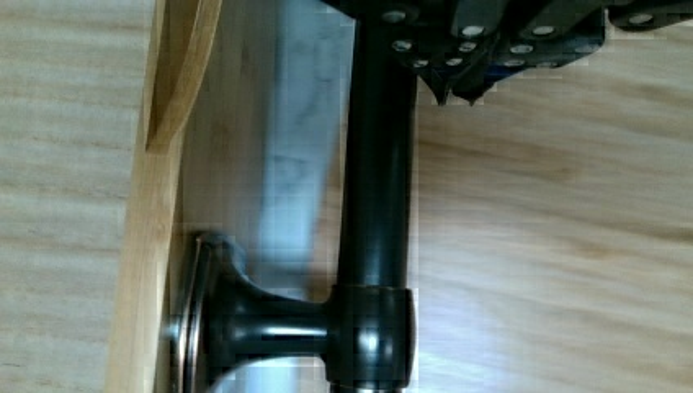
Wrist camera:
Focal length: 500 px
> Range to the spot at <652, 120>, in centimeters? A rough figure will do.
22 centimeters.
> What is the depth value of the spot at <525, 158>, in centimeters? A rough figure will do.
22 centimeters.
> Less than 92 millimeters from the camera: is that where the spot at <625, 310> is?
No.
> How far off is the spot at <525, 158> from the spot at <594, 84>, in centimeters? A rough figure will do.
4 centimeters.
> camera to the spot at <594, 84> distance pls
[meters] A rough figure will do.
0.22 meters.
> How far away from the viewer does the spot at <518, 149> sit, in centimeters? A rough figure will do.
22 centimeters.
